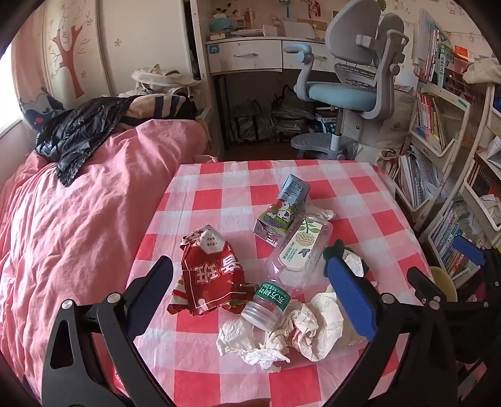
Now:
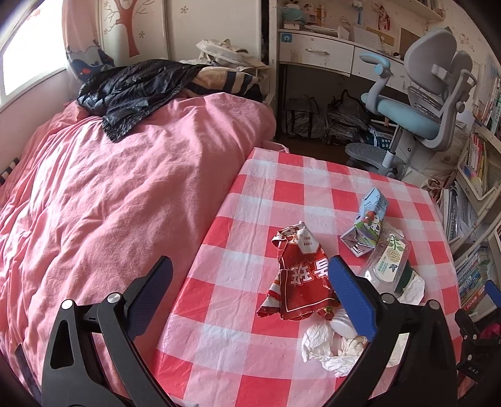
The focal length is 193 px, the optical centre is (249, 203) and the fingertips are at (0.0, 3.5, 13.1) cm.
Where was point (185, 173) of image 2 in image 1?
[116, 202]
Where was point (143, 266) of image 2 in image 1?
[91, 284]
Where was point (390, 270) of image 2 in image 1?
[301, 255]
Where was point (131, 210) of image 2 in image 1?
[78, 242]
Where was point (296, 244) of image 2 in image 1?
[199, 246]
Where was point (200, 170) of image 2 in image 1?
[128, 197]
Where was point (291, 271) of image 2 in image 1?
[195, 270]
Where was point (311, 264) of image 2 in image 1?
[217, 262]
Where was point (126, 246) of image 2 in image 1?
[77, 271]
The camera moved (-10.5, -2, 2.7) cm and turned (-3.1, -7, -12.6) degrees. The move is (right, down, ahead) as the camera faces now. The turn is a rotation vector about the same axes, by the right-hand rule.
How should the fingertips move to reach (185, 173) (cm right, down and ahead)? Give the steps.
Match in image 1: (116, 202)
Lens distortion: too large to triangulate
Depth by eye ≈ 31.9 cm
Right of the camera ≈ -11.0 cm
Down from the camera ≈ -5.2 cm
Offset = (right, down, depth) - fingertips = (-11.0, -5.2, 31.9) - (0.0, 3.5, 13.1) = (-11.0, -8.7, 18.8) cm
Is that point where the fingertips would close? no
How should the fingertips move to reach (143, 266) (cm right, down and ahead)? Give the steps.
Match in image 1: (91, 284)
Lens distortion: too large to triangulate
Depth by eye ≈ 21.2 cm
Right of the camera ≈ -13.5 cm
Down from the camera ≈ 8.1 cm
Offset = (right, down, depth) - fingertips = (-13.5, 8.1, 21.2) - (0.0, 3.5, 13.1) = (-13.5, 4.6, 8.1) cm
Is that point where the fingertips would close? no
